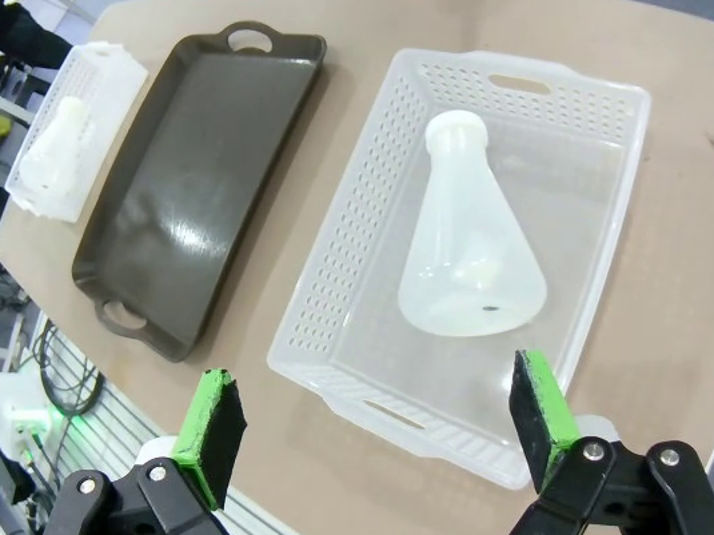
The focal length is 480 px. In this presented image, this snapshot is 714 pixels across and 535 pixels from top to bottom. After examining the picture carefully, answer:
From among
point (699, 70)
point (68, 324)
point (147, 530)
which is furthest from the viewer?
point (68, 324)

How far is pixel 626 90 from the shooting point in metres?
0.293

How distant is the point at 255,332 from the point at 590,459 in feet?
1.361

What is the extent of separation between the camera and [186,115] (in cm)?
59.9

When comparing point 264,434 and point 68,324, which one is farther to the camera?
point 68,324

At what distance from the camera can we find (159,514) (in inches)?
3.17

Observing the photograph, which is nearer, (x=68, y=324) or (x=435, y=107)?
(x=435, y=107)

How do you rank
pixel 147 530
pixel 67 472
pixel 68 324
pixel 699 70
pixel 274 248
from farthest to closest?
pixel 67 472 → pixel 68 324 → pixel 274 248 → pixel 699 70 → pixel 147 530

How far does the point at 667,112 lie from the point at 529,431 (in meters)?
0.368

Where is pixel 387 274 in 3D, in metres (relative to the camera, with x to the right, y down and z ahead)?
(0.027, 0.006, 0.423)

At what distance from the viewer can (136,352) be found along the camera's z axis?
54.3cm

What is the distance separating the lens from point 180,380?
0.502m

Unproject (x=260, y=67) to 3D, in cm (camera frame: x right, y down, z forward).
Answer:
(-12.0, -24.8, 55.9)

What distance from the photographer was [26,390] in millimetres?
792

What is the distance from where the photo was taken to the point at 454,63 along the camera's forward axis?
36.6 centimetres

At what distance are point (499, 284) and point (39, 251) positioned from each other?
0.759 metres

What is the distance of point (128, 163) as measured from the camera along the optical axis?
2.020ft

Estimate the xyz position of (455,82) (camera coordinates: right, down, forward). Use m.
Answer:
(0.084, -0.159, 0.388)

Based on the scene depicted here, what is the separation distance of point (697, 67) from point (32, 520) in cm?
132.2

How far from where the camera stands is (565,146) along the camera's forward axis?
0.379 meters

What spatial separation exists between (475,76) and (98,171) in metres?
0.587

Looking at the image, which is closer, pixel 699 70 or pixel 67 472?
pixel 699 70

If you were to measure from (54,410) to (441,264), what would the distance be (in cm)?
86.2
